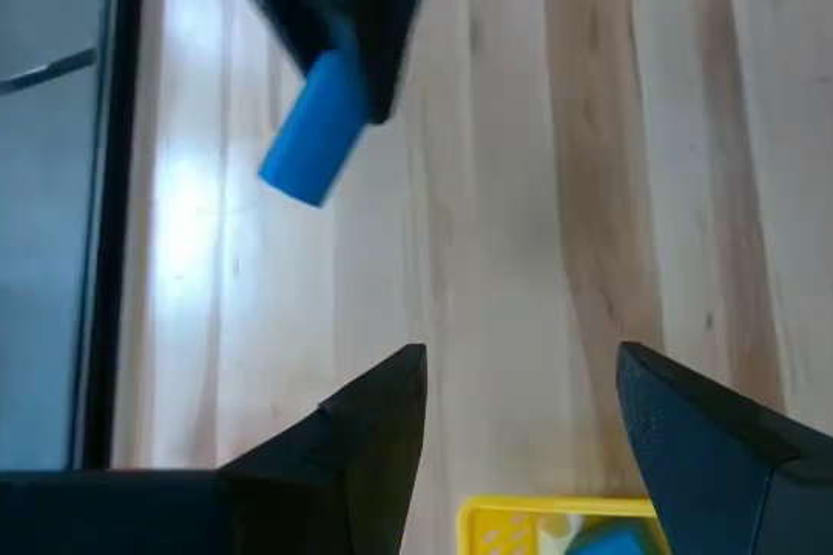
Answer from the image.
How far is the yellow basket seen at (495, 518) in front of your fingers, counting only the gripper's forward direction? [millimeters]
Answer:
I'd say 54 mm.
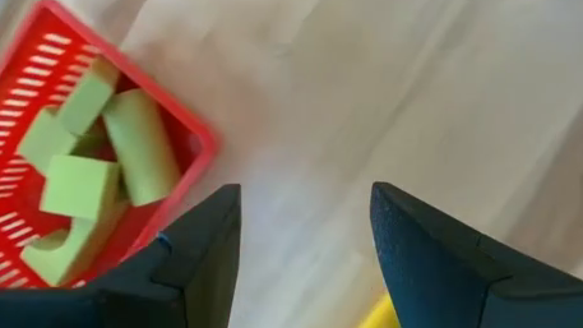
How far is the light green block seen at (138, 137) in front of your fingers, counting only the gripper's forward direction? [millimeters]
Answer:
I'd say 113 mm.
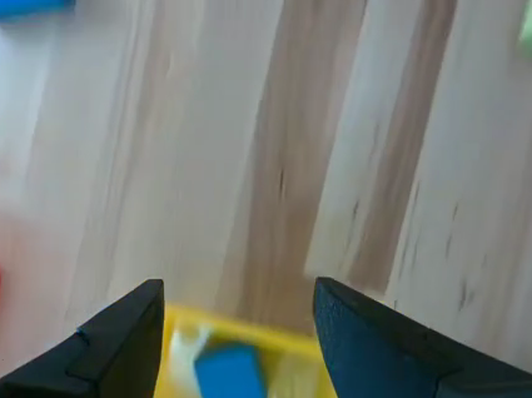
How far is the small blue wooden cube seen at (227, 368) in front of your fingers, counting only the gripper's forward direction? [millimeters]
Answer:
I'd say 68 mm.
